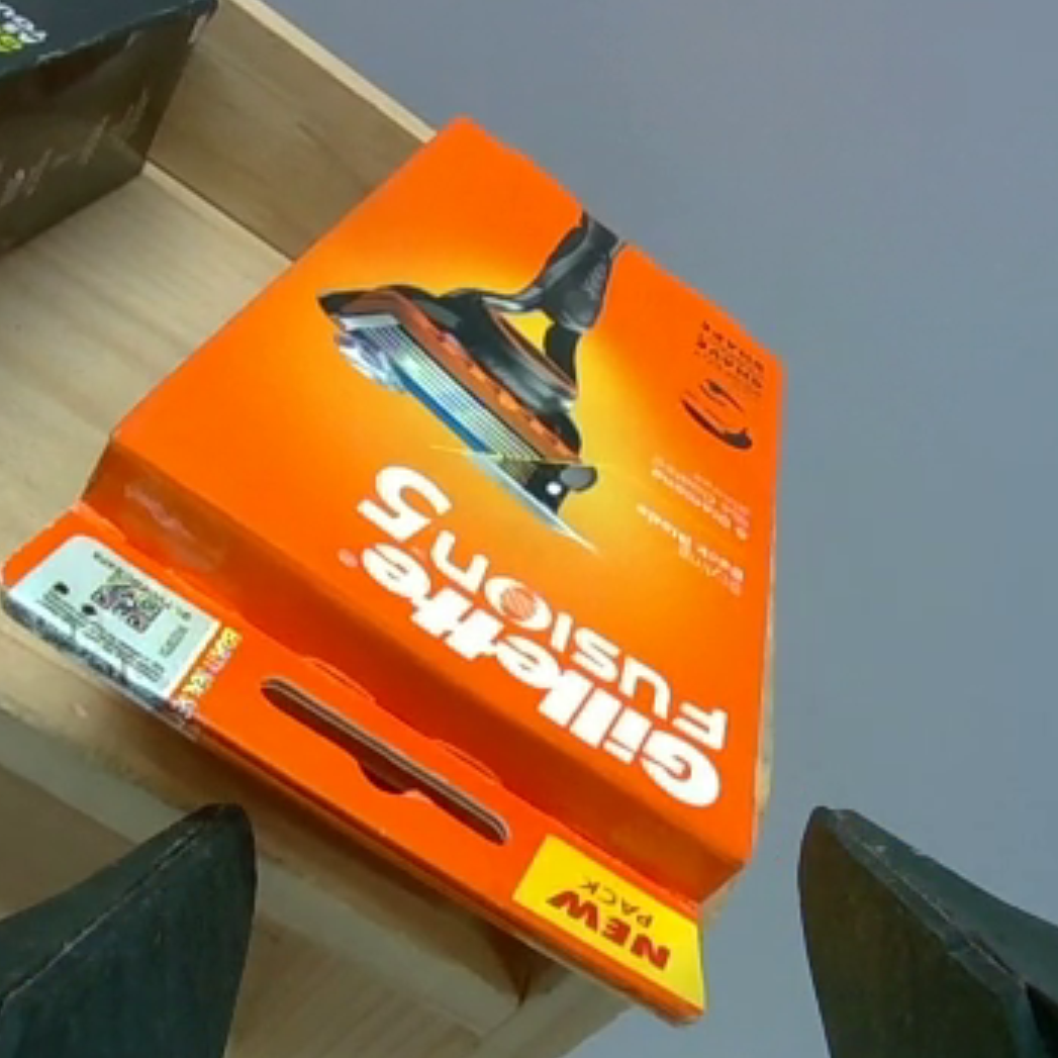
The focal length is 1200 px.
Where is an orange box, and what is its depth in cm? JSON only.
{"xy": [428, 541], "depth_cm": 16.8}
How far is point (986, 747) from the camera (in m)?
0.47
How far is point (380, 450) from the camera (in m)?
0.17
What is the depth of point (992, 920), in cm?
10.0
